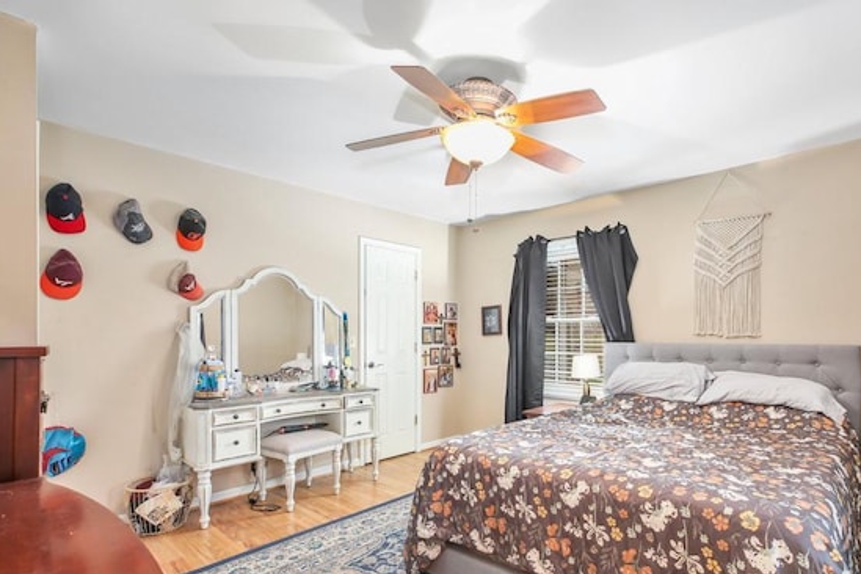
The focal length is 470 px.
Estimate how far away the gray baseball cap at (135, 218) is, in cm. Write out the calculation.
Opposite edges: (121, 202), (141, 244)
True size ≈ 30.0 cm
Apparent size = sqrt((141 - 121)^2 + (244 - 202)^2) = 47 px
Depth = focal length * true size / apparent size = 470 * 30.0 / 47 = 300.0 cm
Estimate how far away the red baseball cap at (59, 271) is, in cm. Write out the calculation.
Opposite edges: (61, 249), (61, 300)
True size ≈ 30.1 cm
Apparent size = 300 - 249 = 51 px
Depth = focal length * true size / apparent size = 470 * 30.1 / 51 = 277.4 cm
